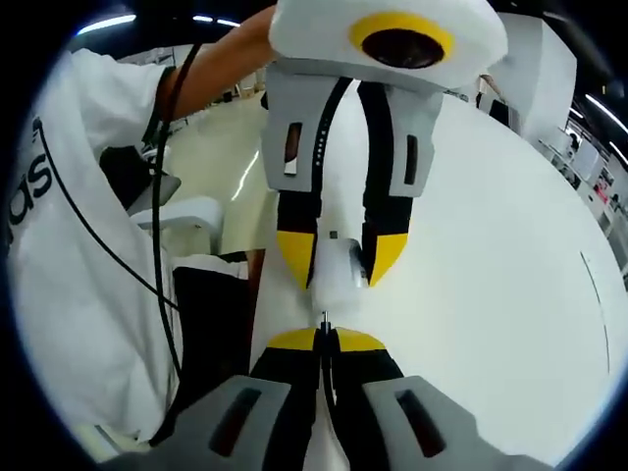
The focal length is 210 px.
(1) Which one is more distant from the lens: the spot at (252, 118) or the white adapter @ (339, 280)?
Solution: spot at (252, 118)
(2) Which one is more distant from the lens: the spot at (424, 91) or the spot at (403, 148)?
Solution: spot at (403, 148)
(3) Which one is more distant from the lens: the spot at (350, 288) or the spot at (249, 110)?
Solution: spot at (249, 110)
(4) Which one is more distant from the lens: the spot at (243, 93) or the spot at (248, 167)?
Solution: spot at (243, 93)
(5) Between the spot at (424, 91) and the white adapter @ (339, 280), what's the distance (inches)? Roughly is fine.
Solution: 5
